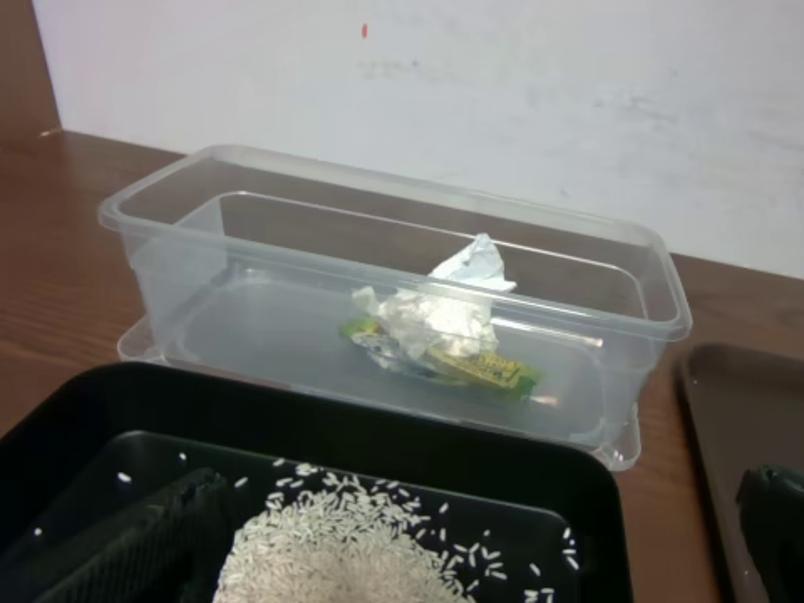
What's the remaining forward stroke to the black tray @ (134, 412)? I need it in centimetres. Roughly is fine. 16cm
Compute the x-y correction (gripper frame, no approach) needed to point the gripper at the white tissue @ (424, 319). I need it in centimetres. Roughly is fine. 3cm to the left / 6cm down
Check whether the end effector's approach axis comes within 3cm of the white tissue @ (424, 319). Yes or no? no
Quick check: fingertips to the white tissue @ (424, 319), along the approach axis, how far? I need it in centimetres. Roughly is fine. 18cm
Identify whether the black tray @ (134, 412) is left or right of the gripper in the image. left
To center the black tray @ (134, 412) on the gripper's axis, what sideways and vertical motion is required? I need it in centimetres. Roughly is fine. 18cm to the left / 10cm down
